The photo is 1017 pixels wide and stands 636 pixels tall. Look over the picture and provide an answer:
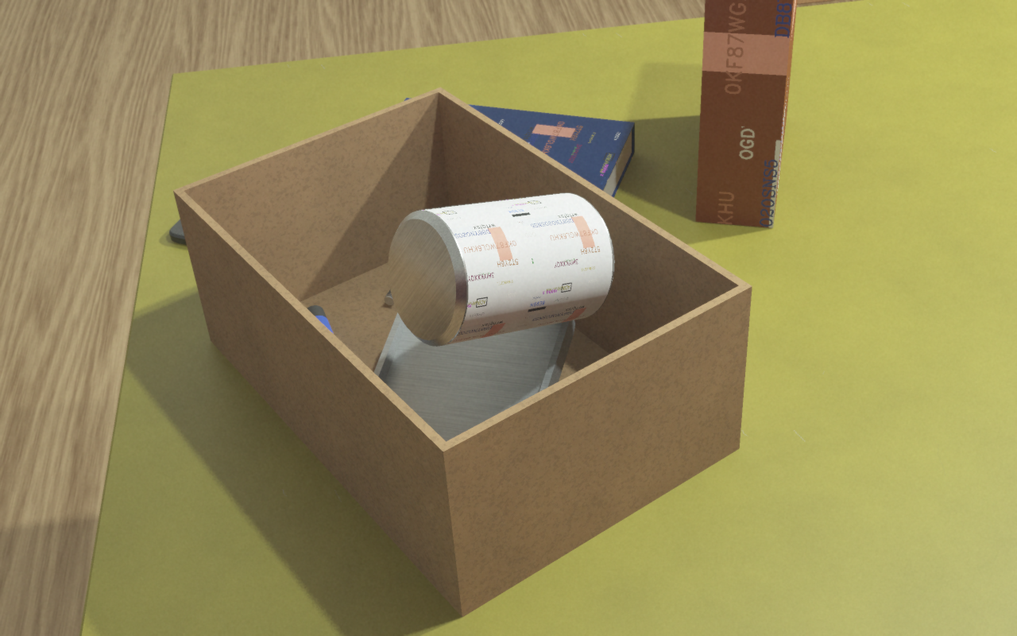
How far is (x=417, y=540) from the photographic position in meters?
0.689

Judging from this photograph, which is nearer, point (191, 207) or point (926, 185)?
point (191, 207)

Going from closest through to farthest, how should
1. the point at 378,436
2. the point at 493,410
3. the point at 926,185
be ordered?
the point at 378,436 < the point at 493,410 < the point at 926,185

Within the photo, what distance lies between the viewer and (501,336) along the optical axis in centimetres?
79.0

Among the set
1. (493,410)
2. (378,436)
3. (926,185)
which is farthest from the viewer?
(926,185)

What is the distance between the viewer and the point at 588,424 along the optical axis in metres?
0.664

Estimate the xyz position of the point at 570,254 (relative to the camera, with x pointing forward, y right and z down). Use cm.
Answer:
(71.2, 3.4, -3.5)

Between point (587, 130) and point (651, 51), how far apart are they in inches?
7.86

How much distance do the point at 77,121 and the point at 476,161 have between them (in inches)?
77.85

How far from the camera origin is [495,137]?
0.845 metres

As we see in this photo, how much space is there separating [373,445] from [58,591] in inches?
44.40

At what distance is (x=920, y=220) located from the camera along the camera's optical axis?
3.094 feet

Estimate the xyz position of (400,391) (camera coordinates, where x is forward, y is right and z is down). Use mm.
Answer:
(792, -66, 45)

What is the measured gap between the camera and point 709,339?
2.273 ft

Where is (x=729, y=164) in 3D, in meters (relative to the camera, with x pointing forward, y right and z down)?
(0.920, 0.157, -0.109)

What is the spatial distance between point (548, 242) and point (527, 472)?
0.427ft

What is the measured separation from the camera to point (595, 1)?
9.698 ft

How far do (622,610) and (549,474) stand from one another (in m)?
0.083

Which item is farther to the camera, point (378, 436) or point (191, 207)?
point (191, 207)

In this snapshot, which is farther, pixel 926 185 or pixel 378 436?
pixel 926 185

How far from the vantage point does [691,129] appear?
106.2cm

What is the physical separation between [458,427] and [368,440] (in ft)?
0.287

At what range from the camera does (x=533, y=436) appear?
0.641m
